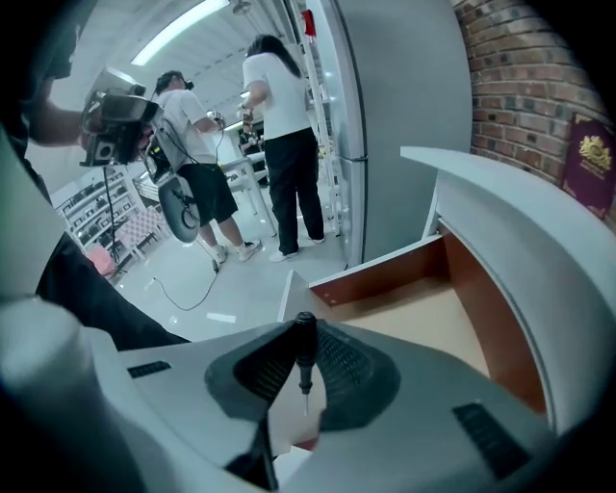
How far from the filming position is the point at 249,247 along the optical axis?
1251 mm

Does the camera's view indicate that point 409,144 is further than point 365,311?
Yes

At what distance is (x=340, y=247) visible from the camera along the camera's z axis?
112.8 cm

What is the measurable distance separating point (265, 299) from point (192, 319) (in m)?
0.614

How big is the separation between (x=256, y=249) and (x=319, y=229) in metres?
0.597

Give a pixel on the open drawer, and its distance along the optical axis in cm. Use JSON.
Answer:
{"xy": [423, 310], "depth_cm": 21.0}

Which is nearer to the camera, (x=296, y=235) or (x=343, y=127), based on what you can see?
(x=343, y=127)

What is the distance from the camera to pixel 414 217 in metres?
0.553

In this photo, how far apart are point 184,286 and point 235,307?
2.345 ft

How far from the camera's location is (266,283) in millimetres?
1011

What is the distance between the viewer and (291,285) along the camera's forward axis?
26.3 cm

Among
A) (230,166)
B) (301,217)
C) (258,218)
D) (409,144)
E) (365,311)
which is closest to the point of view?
(365,311)

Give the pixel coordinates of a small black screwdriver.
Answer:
(303,346)

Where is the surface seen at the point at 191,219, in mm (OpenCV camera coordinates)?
(-791, -204, 849)

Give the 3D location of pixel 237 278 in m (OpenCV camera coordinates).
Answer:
(-0.546, 0.243, 1.094)

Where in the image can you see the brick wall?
[521, 86]

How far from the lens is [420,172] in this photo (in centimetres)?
43.4

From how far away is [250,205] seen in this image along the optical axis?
2.022 m

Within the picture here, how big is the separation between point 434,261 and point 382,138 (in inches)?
16.76

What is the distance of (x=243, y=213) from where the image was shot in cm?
210.6
